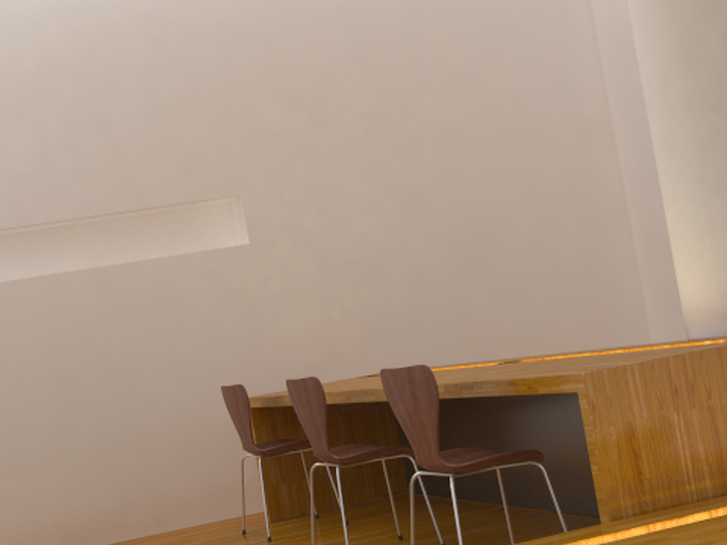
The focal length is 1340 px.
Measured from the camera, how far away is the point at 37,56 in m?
6.71

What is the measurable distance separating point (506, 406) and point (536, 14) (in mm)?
3008

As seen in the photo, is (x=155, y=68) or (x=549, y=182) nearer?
(x=155, y=68)

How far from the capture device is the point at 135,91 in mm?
6871

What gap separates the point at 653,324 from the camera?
772cm

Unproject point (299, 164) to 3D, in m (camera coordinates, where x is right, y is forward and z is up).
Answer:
(-0.34, 7.14, 0.57)

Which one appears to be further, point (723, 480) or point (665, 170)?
point (665, 170)

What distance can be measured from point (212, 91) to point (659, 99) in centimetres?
318

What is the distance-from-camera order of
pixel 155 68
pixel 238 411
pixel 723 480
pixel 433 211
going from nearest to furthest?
pixel 723 480 → pixel 238 411 → pixel 155 68 → pixel 433 211

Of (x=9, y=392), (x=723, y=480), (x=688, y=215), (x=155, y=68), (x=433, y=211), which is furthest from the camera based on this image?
(x=433, y=211)

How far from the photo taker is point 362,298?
7187 mm

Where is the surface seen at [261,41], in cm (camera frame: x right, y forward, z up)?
(-54, 714, 121)

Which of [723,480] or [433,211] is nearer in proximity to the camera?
[723,480]

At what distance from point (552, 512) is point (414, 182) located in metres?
2.58

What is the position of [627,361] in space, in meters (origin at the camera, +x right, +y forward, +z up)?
(0.70, 3.67, -0.24)

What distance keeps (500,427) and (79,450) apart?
87.4 inches

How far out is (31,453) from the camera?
6.48 meters

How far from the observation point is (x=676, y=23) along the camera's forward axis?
4284mm

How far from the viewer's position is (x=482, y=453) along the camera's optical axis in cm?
418

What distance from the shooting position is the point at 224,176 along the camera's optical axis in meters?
6.99

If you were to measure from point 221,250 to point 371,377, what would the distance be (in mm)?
1271

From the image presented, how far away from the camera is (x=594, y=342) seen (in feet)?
25.1

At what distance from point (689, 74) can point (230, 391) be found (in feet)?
8.28
